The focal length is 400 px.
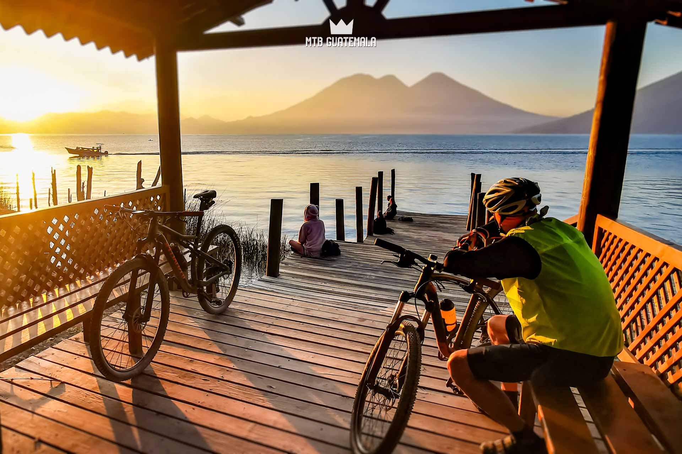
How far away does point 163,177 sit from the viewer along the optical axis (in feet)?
15.2

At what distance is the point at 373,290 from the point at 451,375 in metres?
2.90

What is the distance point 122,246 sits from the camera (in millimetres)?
4598

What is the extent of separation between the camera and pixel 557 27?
11.2 feet

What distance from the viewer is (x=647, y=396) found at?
79.7 inches

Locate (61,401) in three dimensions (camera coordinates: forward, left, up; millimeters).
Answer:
(2438, 1686, -1056)

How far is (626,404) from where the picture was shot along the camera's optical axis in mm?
1838

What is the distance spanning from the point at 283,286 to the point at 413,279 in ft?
5.97

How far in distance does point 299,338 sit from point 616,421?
226cm

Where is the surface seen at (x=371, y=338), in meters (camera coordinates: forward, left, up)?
(3.45, -0.26, -0.95)

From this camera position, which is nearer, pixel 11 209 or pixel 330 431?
pixel 330 431

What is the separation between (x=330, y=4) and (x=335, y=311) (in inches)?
119

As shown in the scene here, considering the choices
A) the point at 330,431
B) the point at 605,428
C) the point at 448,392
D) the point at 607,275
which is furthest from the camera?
the point at 607,275

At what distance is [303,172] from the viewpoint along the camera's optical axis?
3297cm

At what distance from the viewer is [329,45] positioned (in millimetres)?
4117

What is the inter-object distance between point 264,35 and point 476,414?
399cm

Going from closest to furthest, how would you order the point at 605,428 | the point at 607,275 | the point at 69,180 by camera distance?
the point at 605,428, the point at 607,275, the point at 69,180

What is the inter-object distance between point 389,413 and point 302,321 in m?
1.52

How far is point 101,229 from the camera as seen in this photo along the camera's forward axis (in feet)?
13.8

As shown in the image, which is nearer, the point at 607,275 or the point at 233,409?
the point at 233,409

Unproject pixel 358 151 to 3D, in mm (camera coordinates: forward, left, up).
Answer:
(60969, -2600, 11338)

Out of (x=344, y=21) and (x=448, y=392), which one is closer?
(x=448, y=392)

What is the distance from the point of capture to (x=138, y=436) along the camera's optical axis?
2.18 meters
